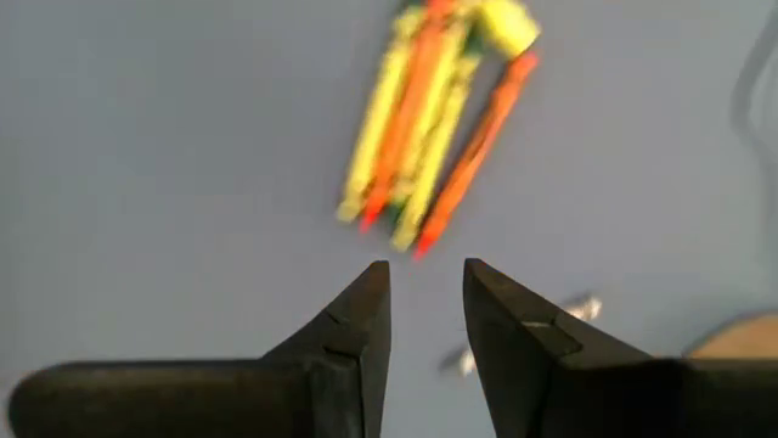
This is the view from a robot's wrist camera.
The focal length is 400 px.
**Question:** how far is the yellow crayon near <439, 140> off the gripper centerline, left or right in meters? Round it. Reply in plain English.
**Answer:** To line the gripper up with the yellow crayon near <439, 140>, it needs to move 0.01 m to the right.

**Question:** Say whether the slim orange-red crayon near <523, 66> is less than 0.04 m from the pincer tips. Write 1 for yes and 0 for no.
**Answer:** 0

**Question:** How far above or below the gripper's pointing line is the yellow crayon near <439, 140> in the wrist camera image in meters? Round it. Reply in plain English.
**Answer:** The up/down offset of the yellow crayon near <439, 140> from the tool axis, in the gripper frame, is 0.03 m up.

